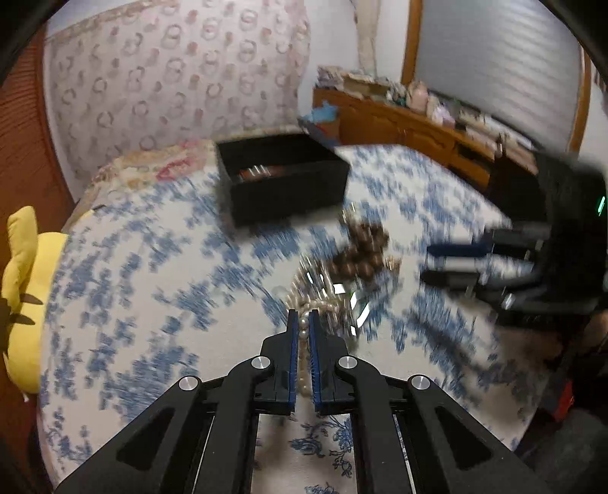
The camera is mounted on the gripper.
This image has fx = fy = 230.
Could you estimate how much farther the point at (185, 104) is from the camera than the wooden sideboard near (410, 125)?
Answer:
8 inches
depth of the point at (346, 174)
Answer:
9 inches
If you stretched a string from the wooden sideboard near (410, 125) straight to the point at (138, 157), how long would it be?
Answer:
66 inches
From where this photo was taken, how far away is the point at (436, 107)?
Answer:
46 inches
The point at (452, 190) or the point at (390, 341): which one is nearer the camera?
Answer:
the point at (390, 341)
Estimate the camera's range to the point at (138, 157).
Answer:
39 inches
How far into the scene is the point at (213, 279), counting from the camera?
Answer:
7 inches
